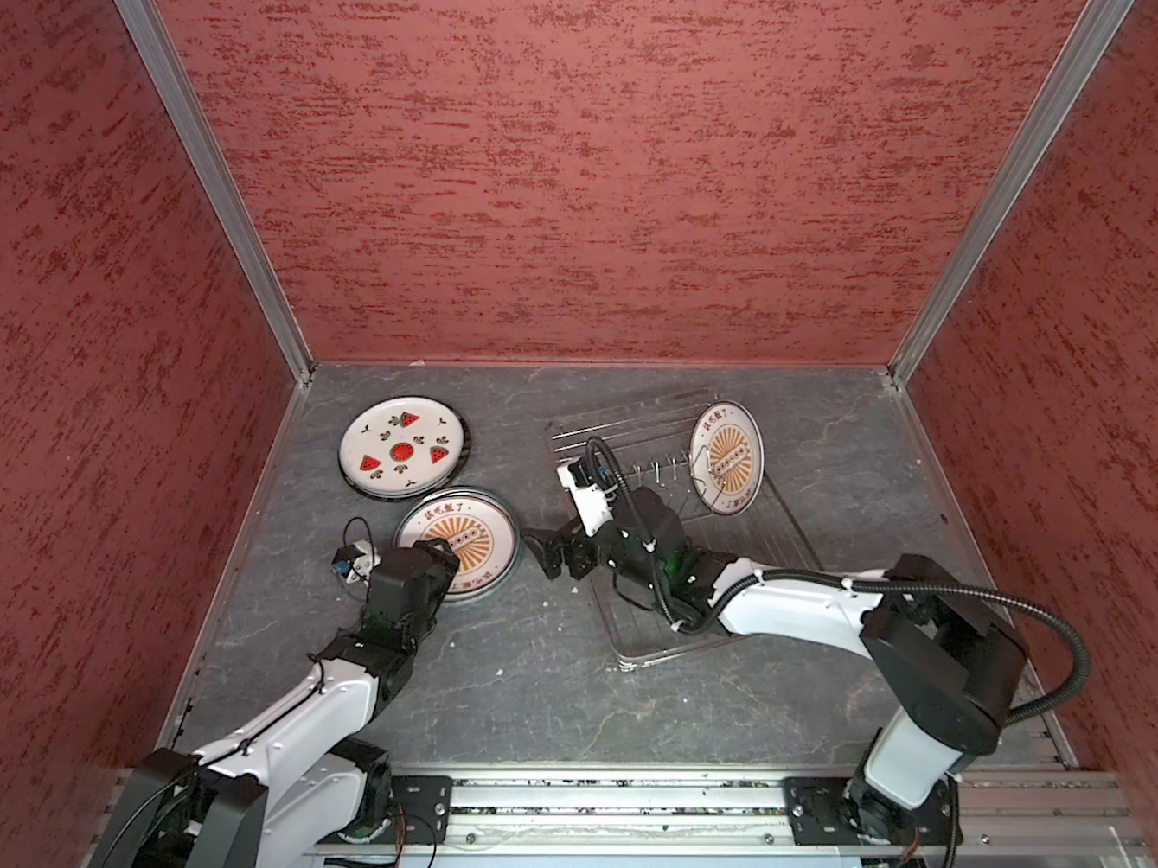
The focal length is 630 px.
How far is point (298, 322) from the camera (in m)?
1.21
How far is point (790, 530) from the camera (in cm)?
91.2
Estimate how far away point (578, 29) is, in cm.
81.1
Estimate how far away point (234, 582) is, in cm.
97.8
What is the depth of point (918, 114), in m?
0.91
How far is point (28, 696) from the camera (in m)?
0.64
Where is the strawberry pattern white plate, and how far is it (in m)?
(395, 445), 1.079 m
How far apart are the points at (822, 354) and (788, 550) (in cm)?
52.5
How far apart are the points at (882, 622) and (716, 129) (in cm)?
72.4
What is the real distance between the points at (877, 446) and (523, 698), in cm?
75.9
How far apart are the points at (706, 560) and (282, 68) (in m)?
0.86
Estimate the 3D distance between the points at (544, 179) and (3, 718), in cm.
91.3
